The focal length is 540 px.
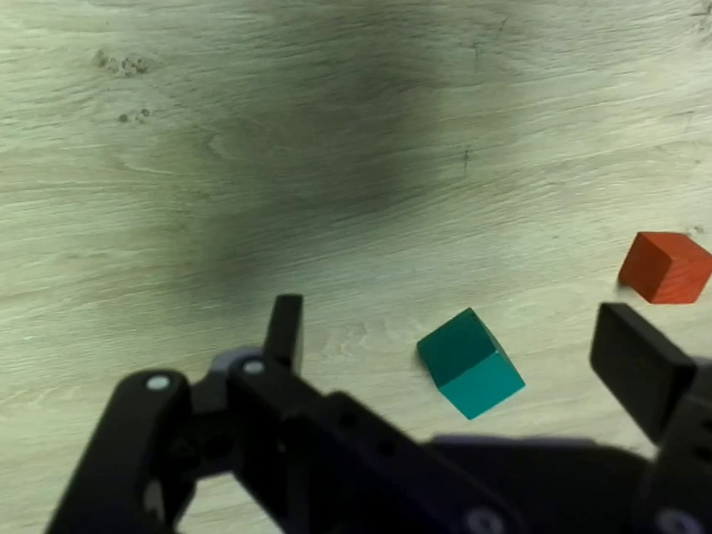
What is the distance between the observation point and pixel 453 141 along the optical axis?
0.34m

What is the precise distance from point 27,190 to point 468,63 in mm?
257

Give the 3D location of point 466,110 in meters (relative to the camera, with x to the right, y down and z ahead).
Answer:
(0.066, -0.094, 0.328)

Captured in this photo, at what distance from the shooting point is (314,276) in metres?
0.37

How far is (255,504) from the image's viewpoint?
19.59 inches

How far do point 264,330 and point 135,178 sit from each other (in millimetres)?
139

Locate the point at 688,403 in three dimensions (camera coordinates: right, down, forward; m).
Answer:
(0.060, 0.025, 0.101)

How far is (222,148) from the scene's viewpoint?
0.31 m

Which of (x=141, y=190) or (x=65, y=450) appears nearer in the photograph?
(x=141, y=190)

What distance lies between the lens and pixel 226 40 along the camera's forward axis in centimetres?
27.7

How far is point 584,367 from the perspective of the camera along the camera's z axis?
49.1cm

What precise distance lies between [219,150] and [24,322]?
0.561 feet

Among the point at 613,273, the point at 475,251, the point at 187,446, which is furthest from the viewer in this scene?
the point at 613,273

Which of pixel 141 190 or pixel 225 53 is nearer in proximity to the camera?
pixel 225 53

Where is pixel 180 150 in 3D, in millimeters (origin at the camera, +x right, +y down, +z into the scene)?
(-99, -66, 302)

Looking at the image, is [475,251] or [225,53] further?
[475,251]

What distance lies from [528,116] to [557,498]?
294mm

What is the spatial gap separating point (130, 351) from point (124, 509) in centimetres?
31.8

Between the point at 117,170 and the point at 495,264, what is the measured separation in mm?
260

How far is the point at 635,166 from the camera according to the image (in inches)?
14.89

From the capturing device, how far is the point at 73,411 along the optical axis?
1.270 feet

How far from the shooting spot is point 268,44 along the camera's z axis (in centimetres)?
28.2

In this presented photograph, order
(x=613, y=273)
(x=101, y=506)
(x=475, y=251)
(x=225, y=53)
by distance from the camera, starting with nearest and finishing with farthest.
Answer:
(x=101, y=506)
(x=225, y=53)
(x=475, y=251)
(x=613, y=273)
